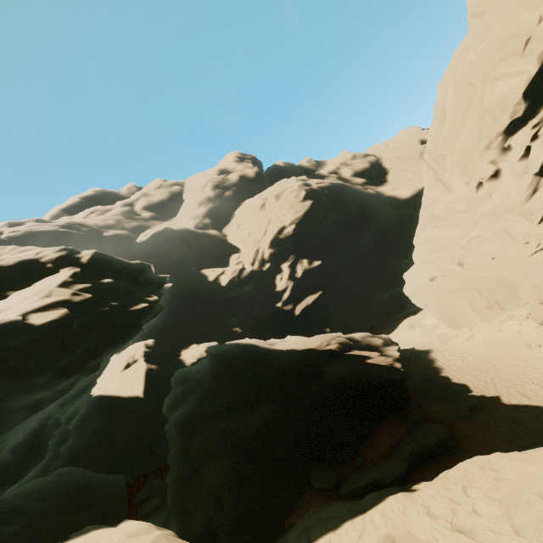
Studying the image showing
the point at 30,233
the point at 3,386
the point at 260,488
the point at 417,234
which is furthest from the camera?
the point at 30,233

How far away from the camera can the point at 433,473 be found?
12.9m

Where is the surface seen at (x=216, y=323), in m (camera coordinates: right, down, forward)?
(-10.23, 9.75, 50.75)

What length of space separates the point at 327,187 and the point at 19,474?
6383 centimetres

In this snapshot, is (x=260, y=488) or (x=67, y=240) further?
(x=67, y=240)

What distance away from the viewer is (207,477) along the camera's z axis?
1566cm

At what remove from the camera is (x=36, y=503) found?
62.4 feet

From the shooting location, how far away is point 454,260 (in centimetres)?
2592

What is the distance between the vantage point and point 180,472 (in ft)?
55.6

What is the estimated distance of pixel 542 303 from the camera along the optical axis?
58.4 feet

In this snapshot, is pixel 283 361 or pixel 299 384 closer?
pixel 299 384

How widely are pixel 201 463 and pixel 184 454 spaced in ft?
5.00

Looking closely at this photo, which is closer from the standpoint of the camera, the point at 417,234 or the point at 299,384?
the point at 299,384

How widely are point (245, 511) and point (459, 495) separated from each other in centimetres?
1254

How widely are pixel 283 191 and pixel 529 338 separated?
173ft

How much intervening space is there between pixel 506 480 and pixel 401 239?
6614 cm

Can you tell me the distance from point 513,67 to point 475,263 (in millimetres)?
14767

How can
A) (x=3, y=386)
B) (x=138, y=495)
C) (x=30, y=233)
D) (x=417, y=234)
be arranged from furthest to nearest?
1. (x=30, y=233)
2. (x=417, y=234)
3. (x=138, y=495)
4. (x=3, y=386)

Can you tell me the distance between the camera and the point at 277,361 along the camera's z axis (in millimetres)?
20172

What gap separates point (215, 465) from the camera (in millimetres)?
15883

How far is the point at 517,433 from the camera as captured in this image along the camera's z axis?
12883 mm

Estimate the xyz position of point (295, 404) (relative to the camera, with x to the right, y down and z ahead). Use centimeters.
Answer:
(154, 847, 1733)

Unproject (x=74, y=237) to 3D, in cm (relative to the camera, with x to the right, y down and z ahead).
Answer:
(-4432, -753, 6100)
